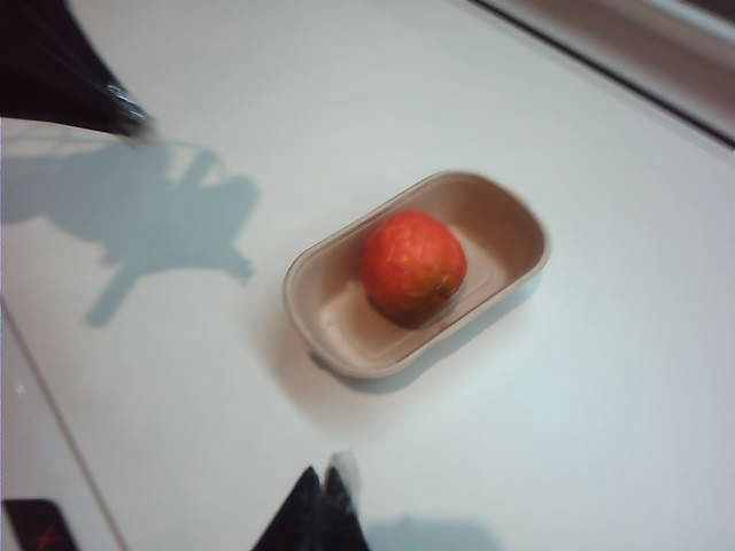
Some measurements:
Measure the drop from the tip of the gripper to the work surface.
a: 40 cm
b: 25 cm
b: 25 cm
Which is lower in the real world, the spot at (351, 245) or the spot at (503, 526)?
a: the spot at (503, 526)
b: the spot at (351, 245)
a: the spot at (503, 526)
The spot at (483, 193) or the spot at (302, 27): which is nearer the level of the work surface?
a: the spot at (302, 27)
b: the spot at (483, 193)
a: the spot at (302, 27)
